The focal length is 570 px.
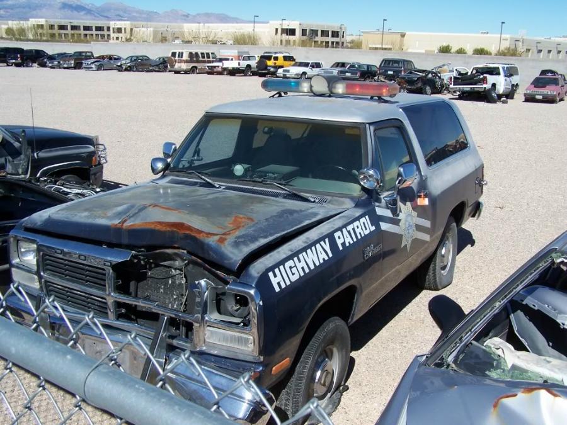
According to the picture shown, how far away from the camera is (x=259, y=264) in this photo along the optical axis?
2.93 metres

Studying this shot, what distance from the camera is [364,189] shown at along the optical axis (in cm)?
401

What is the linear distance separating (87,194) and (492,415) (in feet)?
15.0

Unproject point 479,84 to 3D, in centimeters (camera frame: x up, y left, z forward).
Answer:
(595, -911, 2638)

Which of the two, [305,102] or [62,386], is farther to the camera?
[305,102]

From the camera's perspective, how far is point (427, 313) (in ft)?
16.9

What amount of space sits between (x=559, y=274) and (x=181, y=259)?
6.96 ft

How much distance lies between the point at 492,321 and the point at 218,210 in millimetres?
1718

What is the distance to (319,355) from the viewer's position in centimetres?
337

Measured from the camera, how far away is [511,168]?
11695mm

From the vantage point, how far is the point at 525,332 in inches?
116

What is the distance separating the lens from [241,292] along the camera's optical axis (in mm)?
2768

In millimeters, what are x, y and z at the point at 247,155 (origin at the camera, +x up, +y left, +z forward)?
(448, 281, 4473)

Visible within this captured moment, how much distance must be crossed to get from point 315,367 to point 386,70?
31.7 metres

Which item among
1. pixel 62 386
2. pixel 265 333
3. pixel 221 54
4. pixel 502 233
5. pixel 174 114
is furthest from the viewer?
pixel 221 54

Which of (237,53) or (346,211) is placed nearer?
(346,211)

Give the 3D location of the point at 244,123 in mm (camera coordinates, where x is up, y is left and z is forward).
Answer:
(730, 321, 4621)

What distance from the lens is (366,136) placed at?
4.21m

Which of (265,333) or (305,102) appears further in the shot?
(305,102)

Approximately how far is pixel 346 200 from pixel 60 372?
2.71 meters

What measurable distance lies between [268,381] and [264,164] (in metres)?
1.95

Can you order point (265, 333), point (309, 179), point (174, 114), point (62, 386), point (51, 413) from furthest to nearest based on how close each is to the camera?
point (174, 114)
point (309, 179)
point (51, 413)
point (265, 333)
point (62, 386)

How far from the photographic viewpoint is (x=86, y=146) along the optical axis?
7625 millimetres
